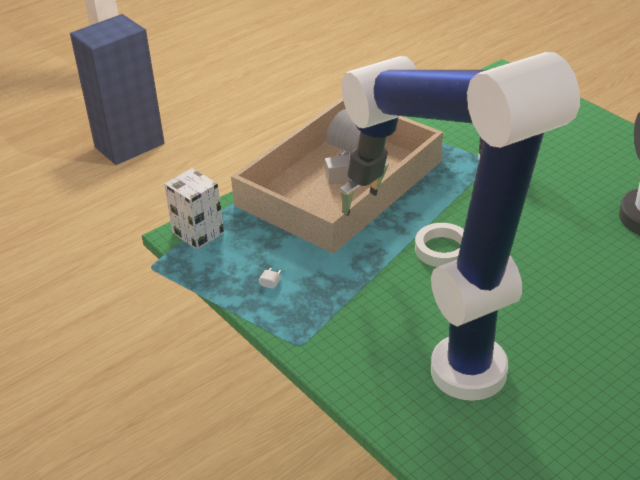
Looking through the camera, the block located at (337, 169) is about 207 centimeters away.
From the viewpoint of this photo, the box located at (194, 208) is 189 centimeters away.
The distance from the camera to the charger located at (269, 278) is 184 centimeters.
A straight line from the box located at (194, 208) to the charger located at (269, 278) would be 20 centimeters long.
